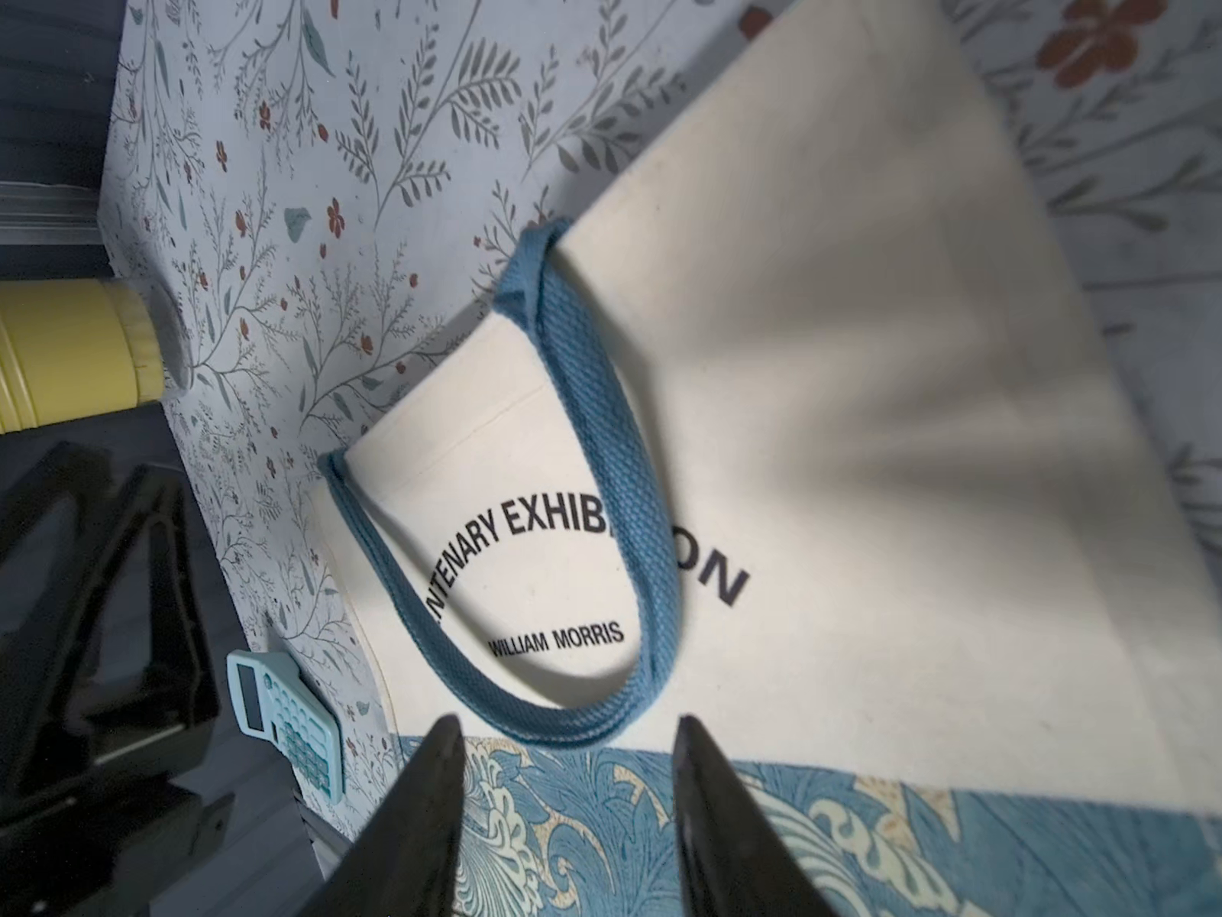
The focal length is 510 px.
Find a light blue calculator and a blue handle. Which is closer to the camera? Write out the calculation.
Light blue calculator: at (280, 714), depth: about 51.2 cm
Blue handle: at (535, 300), depth: about 14.8 cm
Compare the depths: 14.8 < 51.2
Closer: blue handle
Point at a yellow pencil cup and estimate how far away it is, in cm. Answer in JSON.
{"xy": [40, 351], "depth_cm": 39.7}
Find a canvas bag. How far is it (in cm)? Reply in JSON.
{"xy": [957, 616], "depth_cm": 12.2}
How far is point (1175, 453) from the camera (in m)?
0.095
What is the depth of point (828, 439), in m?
0.125
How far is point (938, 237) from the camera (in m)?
0.107
